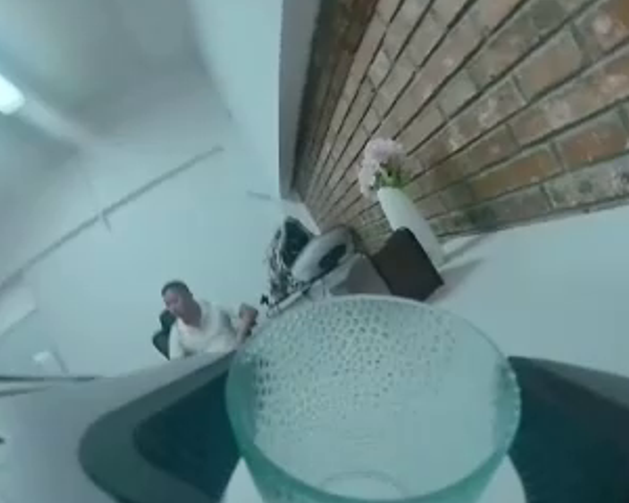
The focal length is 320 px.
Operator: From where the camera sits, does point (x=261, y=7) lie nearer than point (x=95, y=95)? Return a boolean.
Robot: true
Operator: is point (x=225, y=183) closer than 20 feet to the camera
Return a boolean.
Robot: true
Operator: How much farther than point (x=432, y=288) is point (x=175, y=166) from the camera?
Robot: 6.8 feet.
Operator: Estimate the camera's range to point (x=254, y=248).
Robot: Looks like 8.6 feet.
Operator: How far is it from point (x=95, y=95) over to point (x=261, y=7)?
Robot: Around 8.7 feet, point to point.
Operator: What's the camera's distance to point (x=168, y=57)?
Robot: I'd estimate 8.3 feet.
